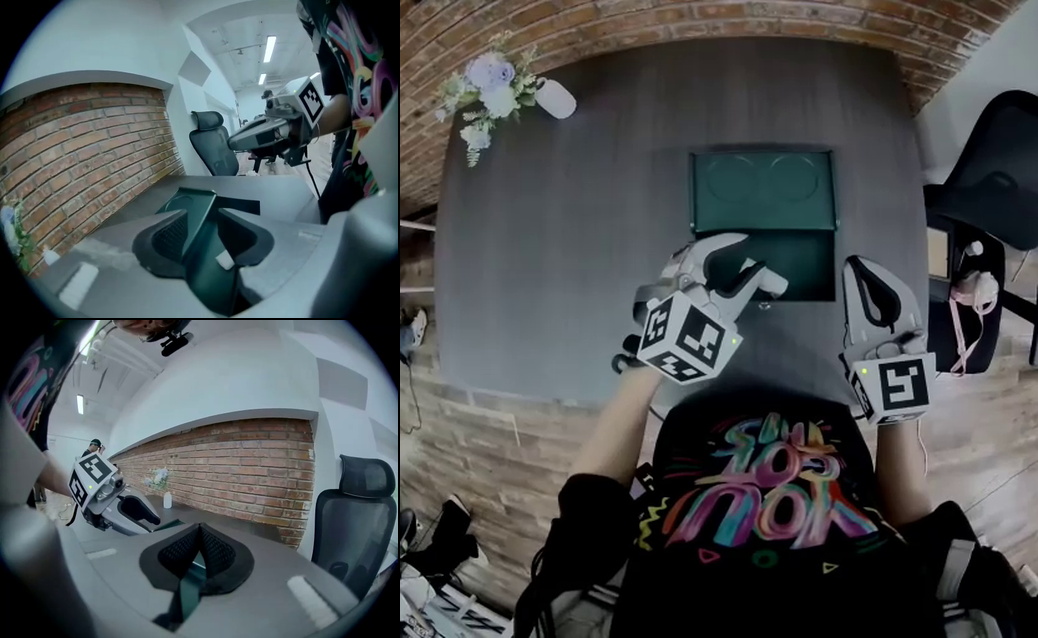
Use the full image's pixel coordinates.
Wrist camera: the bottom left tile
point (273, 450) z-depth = 46.5 cm
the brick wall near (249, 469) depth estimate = 54.4 cm
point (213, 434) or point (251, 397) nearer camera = point (251, 397)
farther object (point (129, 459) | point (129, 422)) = point (129, 459)
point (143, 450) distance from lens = 125.6 cm
